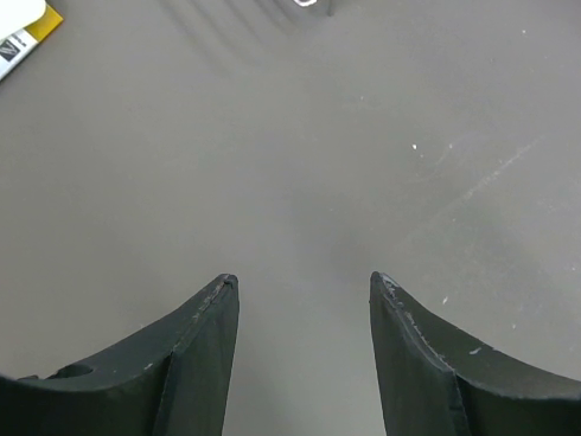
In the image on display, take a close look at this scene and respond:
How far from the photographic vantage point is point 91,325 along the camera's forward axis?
0.283 m

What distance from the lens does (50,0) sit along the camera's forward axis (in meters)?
0.326

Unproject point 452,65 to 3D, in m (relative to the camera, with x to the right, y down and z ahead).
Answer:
(0.100, -0.094, 0.284)

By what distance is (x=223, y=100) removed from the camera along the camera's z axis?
0.978 feet

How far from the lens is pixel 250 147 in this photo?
0.291 m

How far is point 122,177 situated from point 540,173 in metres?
0.255

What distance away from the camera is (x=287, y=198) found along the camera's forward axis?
0.927ft

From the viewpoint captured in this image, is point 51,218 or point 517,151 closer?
point 517,151

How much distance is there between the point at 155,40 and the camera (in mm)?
311

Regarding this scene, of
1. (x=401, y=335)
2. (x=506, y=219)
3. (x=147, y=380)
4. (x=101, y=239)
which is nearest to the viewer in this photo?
(x=147, y=380)

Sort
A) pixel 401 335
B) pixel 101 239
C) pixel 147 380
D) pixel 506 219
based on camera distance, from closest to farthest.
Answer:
pixel 147 380
pixel 401 335
pixel 506 219
pixel 101 239

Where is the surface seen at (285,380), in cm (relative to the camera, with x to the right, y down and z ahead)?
(-0.3, 9.4, 26.5)

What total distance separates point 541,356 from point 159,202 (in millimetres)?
241

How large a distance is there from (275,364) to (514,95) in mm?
214

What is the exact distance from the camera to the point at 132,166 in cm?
29.8

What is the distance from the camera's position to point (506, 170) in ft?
0.886

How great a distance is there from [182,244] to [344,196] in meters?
0.103

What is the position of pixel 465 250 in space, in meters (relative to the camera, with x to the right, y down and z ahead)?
(0.101, 0.019, 0.265)

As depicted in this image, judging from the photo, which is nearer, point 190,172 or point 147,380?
point 147,380

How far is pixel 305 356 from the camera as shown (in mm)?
266

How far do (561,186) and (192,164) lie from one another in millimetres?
221

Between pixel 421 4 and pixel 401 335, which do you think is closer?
pixel 401 335

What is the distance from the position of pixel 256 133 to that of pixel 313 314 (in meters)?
0.117
